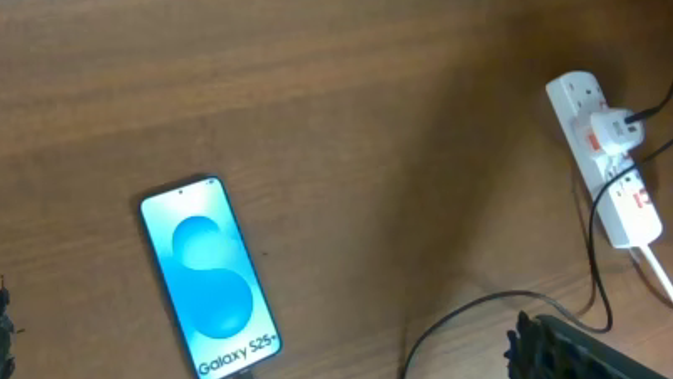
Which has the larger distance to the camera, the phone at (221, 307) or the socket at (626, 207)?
The socket.
